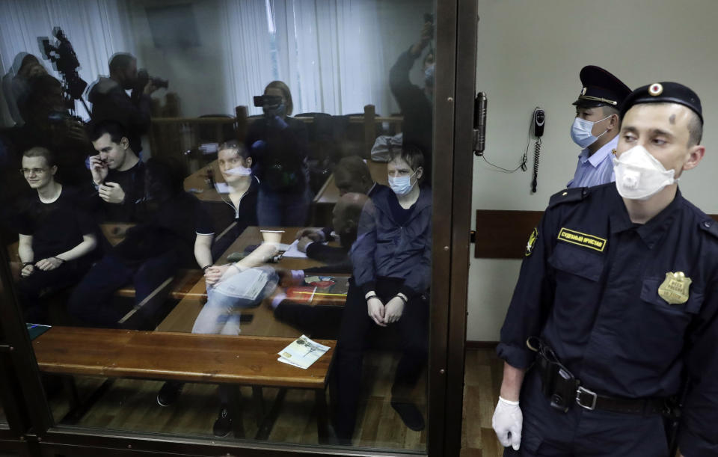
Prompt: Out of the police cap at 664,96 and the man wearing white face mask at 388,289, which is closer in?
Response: the police cap

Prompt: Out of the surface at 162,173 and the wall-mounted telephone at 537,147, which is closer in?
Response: the surface at 162,173

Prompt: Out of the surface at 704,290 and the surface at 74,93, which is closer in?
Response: the surface at 704,290

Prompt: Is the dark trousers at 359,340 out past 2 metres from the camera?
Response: yep

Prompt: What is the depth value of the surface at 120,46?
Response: 2.8 metres

